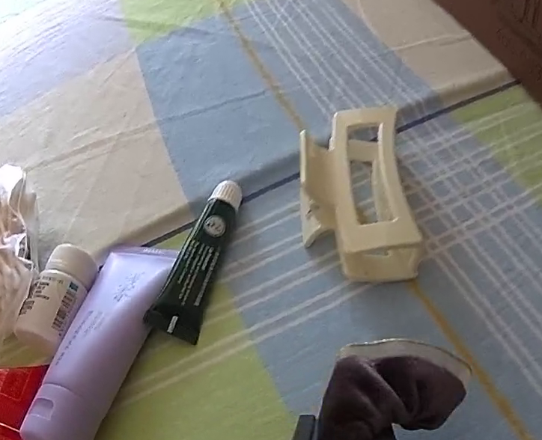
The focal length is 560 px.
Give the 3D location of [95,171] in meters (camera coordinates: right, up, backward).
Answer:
(-0.101, 0.029, -0.310)

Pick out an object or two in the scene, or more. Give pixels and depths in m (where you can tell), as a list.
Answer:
- small white bottle (56,289): 0.237 m
- dark green tube (198,266): 0.246 m
- lilac tube (96,334): 0.221 m
- dark purple velvet scrunchie (385,408)

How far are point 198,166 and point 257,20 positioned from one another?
0.139 metres

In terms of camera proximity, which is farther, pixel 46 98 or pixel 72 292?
pixel 46 98

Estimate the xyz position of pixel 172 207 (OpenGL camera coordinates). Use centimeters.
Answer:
(-5.0, 0.7, -28.0)

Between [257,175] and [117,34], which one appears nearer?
[257,175]

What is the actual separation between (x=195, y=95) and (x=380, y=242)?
0.170 m

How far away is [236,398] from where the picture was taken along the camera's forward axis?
0.696 feet

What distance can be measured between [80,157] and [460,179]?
0.214m

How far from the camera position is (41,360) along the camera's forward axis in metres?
0.227

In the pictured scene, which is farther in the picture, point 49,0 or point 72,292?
point 49,0

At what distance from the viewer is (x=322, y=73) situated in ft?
1.065

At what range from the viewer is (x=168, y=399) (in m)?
0.218

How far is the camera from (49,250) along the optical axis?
28.1cm

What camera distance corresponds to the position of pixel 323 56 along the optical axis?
0.336m

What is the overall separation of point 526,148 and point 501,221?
52mm

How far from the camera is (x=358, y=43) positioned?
0.339 m

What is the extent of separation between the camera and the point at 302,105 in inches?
12.21
